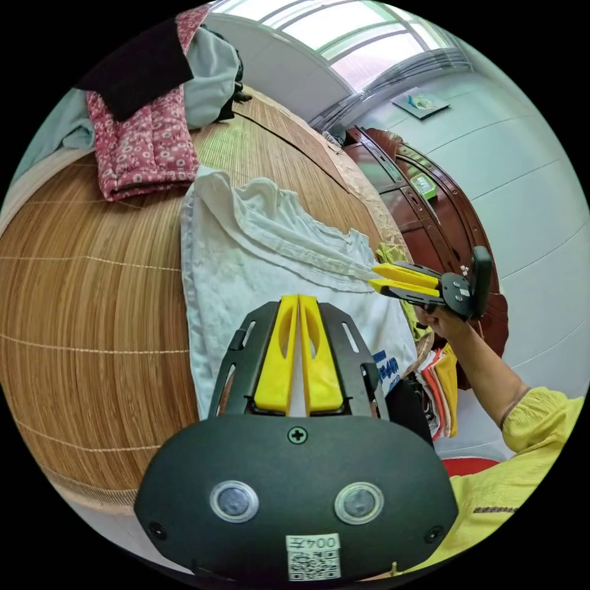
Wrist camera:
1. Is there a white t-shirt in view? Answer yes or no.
yes
